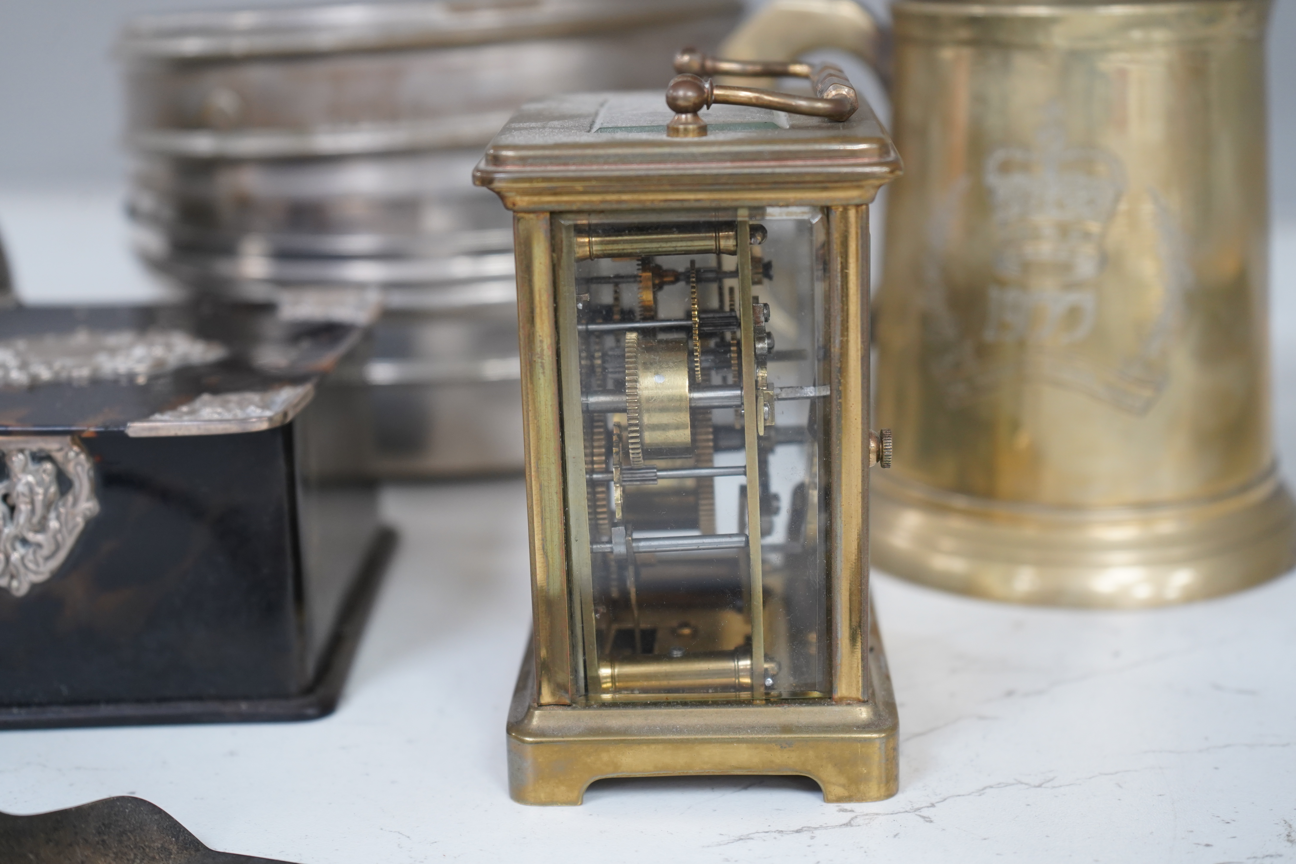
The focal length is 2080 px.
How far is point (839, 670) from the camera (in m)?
0.35
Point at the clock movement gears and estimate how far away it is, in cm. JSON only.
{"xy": [684, 457], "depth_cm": 34.5}
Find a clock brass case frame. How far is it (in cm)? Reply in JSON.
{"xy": [563, 643], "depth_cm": 34.7}
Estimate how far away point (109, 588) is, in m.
0.37
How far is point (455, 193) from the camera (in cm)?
47.6
